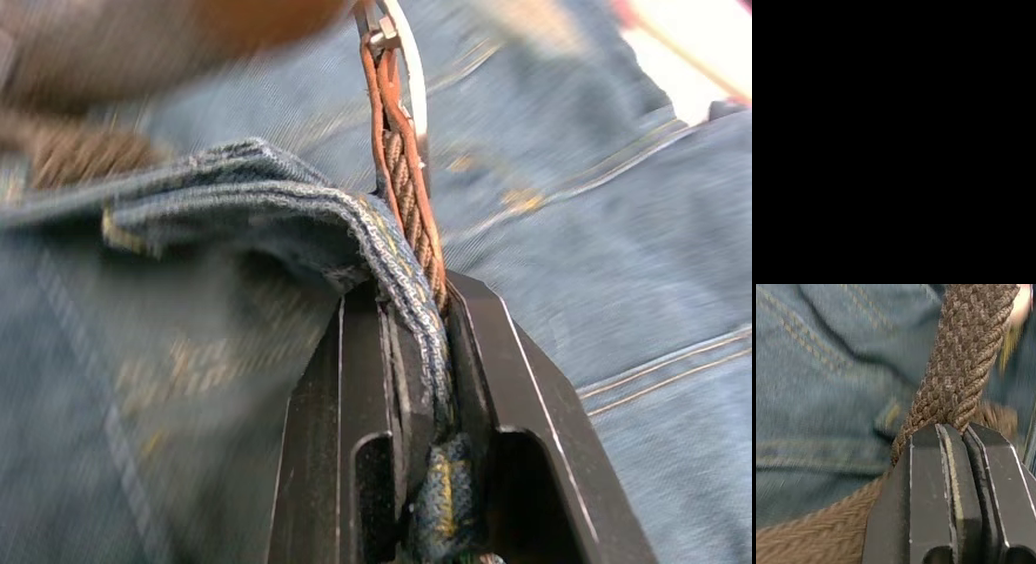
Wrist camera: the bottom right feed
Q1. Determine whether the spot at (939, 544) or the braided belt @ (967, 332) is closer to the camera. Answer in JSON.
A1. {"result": "spot at (939, 544)"}

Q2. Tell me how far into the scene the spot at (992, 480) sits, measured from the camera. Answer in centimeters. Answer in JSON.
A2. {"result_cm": 6.4}

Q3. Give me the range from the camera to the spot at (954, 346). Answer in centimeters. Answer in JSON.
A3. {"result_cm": 9.7}

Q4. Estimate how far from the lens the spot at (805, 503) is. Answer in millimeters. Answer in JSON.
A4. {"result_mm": 116}

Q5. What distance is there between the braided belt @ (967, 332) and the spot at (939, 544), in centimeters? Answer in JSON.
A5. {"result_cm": 5.8}

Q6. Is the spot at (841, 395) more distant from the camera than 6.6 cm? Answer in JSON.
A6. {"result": true}

